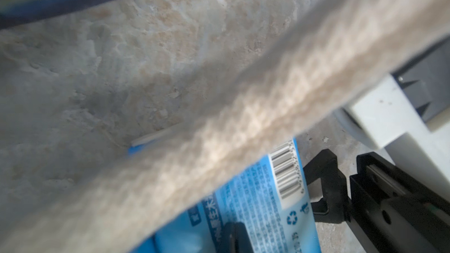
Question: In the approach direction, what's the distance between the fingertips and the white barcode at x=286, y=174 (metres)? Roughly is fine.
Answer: 0.02 m.

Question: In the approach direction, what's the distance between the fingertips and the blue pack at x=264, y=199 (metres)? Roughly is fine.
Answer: 0.01 m.

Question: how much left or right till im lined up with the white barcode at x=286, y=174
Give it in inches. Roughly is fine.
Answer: 1 in to the right.

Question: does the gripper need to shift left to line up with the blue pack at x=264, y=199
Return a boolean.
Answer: False

